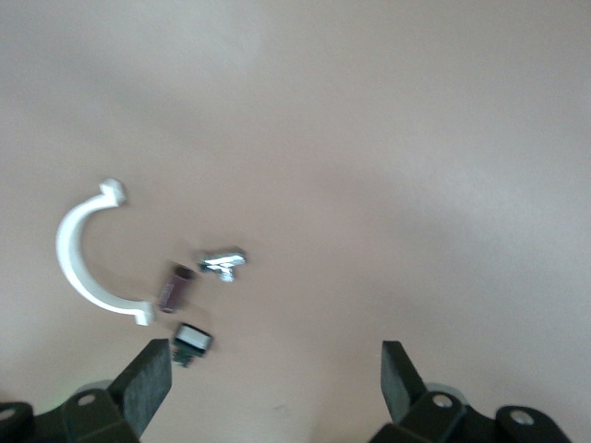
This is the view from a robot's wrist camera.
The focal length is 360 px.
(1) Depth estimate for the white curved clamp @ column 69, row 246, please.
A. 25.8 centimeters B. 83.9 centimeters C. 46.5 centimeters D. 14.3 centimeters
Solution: C.
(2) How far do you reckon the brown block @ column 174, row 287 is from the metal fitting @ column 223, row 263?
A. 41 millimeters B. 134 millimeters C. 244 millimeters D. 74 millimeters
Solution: D.
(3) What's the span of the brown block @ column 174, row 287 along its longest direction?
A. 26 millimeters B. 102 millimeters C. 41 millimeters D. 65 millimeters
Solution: D.
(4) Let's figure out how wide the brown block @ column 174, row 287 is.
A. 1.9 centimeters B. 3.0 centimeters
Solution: B.
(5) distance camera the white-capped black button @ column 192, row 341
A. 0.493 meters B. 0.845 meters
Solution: A.
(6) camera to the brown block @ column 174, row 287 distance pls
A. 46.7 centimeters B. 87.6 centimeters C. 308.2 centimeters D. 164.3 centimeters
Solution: A.
